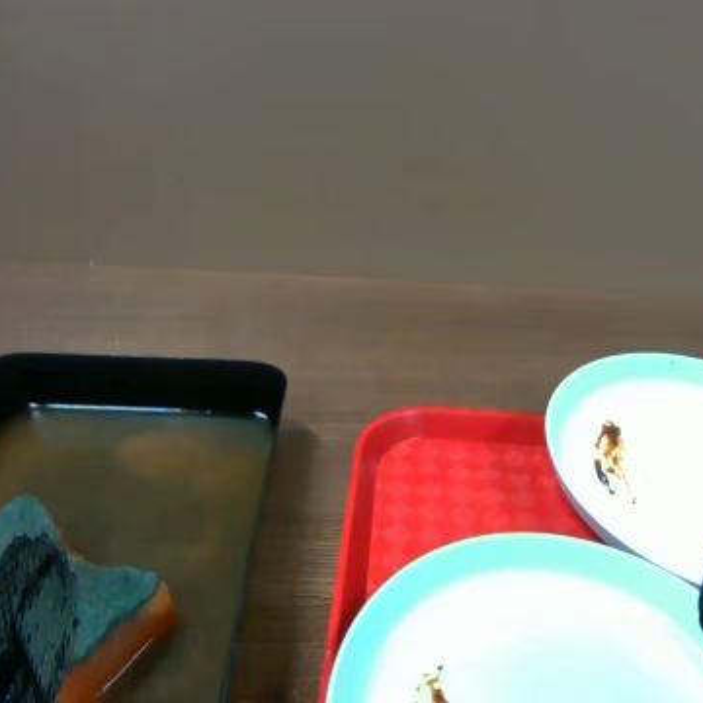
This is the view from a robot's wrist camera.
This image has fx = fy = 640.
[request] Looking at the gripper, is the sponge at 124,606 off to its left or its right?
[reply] left
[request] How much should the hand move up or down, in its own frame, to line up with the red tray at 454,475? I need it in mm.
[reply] 152mm down
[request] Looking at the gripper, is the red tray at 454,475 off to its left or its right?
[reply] right
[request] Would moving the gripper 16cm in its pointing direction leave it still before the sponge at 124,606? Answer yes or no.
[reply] no
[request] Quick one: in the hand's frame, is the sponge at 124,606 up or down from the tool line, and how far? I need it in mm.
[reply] 125mm down
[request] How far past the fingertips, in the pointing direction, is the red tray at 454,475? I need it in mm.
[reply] 227mm
